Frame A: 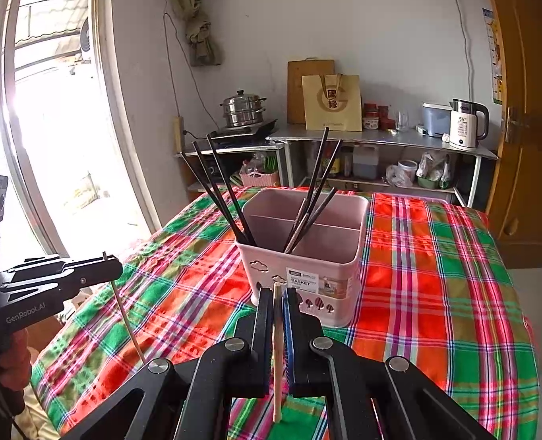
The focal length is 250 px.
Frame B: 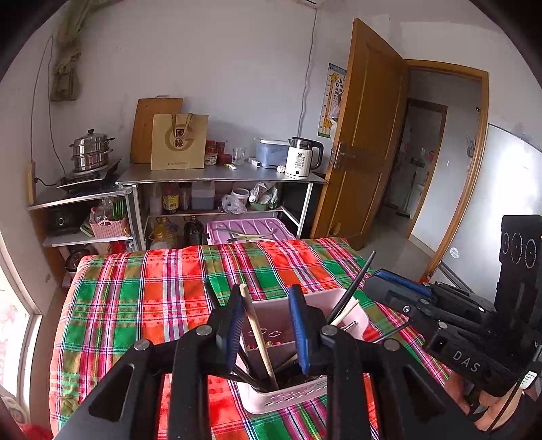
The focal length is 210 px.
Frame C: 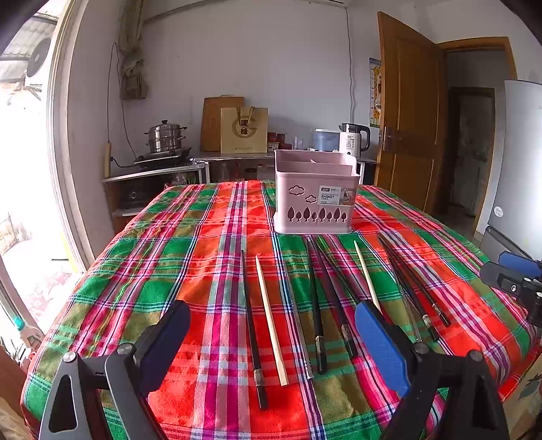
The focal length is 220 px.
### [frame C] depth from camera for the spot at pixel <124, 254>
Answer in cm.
In camera coordinates, the spot at pixel <124, 254> has a depth of 31.3 cm.

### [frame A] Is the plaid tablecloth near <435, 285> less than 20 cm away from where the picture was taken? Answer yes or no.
No.

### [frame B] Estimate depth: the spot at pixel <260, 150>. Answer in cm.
The depth at the spot at pixel <260, 150> is 130.9 cm.

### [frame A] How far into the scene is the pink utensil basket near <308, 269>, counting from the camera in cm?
The depth of the pink utensil basket near <308, 269> is 25.7 cm.

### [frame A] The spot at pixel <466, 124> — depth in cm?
Seen from the camera, the spot at pixel <466, 124> lies at a depth of 78.6 cm.

